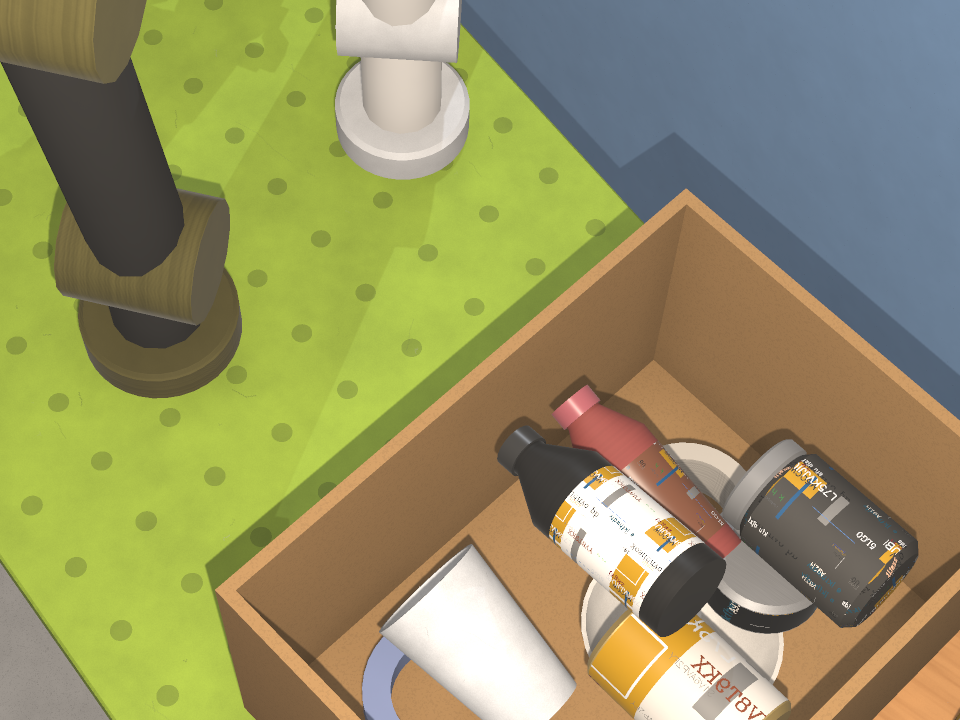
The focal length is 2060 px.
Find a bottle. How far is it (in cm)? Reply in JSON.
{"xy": [614, 531], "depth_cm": 122.3}
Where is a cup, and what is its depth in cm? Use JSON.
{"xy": [479, 643], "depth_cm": 130.0}
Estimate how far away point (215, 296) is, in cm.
145.0
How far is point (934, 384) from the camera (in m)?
1.955
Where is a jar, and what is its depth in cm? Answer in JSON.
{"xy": [820, 533], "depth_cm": 127.1}
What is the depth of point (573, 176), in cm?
159.4
